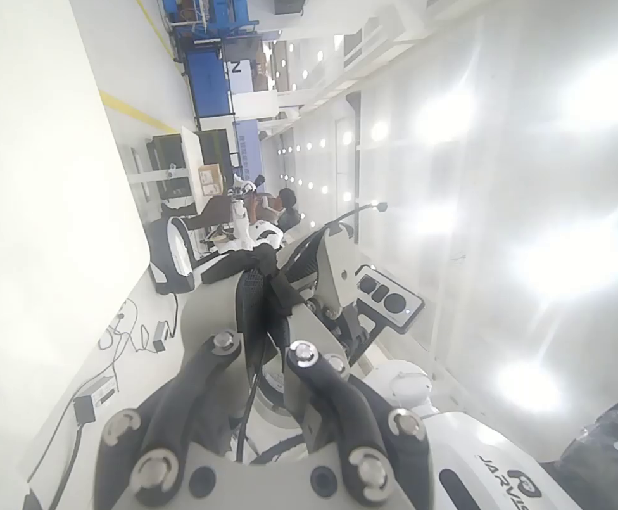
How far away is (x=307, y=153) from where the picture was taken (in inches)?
280.78

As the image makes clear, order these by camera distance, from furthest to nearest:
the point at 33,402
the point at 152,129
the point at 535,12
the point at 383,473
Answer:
the point at 535,12 > the point at 152,129 > the point at 33,402 > the point at 383,473

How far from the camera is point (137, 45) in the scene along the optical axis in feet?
10.80

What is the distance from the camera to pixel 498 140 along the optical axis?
155.56 inches

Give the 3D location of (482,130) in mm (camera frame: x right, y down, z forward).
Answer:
(2126, -1529, 4112)

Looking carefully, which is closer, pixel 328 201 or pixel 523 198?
pixel 523 198

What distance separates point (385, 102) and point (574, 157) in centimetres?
317.7

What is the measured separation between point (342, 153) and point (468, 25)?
2.88m

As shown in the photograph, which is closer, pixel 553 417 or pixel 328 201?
pixel 553 417

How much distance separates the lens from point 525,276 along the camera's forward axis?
374.2 centimetres

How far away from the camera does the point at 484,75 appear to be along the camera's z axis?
13.402 feet

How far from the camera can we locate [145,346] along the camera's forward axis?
6.297ft

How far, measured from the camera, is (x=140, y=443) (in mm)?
66

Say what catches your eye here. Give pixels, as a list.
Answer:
- thin black strand (245, 417)

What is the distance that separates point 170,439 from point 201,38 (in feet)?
22.16

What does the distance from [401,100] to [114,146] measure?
18.290ft

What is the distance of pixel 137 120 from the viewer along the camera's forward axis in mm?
2836

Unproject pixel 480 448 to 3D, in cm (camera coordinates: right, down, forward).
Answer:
(23.3, 27.3, 40.9)
